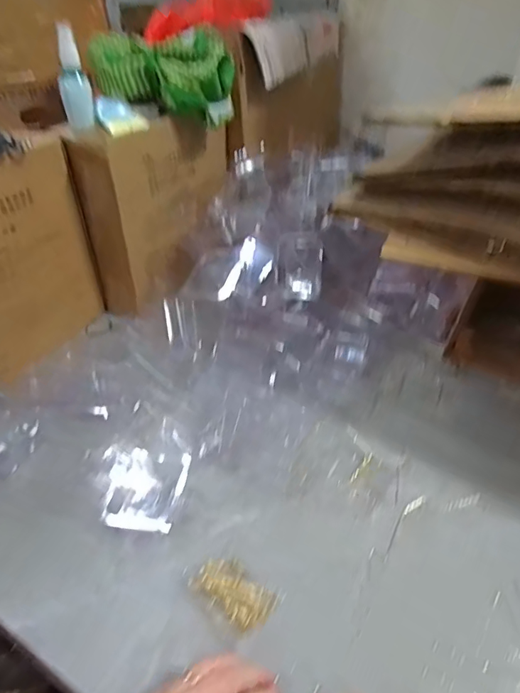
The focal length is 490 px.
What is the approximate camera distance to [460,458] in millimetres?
557

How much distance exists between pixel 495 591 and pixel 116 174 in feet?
2.083

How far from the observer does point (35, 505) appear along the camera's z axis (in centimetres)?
52.1

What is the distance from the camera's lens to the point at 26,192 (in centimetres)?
62.7

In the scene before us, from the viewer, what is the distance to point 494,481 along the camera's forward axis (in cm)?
52.9

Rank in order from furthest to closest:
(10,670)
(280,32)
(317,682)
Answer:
(280,32) > (10,670) > (317,682)

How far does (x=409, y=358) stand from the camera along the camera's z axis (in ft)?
2.273

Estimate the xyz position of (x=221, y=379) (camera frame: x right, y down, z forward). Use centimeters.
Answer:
(-4.9, 4.2, 62.5)

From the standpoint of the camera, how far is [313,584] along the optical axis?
43.8cm

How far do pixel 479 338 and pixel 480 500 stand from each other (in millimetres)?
276

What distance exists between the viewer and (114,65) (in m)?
0.729

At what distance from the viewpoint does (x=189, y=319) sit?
25.96 inches

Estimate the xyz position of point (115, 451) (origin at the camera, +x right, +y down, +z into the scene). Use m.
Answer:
(-0.165, 0.120, 0.559)

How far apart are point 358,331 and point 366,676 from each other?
442 millimetres

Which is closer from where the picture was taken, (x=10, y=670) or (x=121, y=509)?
(x=121, y=509)

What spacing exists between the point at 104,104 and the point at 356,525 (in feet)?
2.229

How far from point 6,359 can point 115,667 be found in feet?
1.395

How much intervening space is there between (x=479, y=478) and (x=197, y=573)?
12.39 inches

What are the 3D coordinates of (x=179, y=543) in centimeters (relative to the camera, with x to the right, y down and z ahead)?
(-7.7, 18.9, 47.1)

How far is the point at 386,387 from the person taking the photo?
2.135 feet

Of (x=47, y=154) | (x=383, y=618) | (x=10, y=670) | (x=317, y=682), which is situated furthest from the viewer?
(x=10, y=670)

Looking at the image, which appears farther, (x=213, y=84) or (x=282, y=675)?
(x=213, y=84)

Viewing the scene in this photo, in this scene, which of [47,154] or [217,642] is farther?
[47,154]
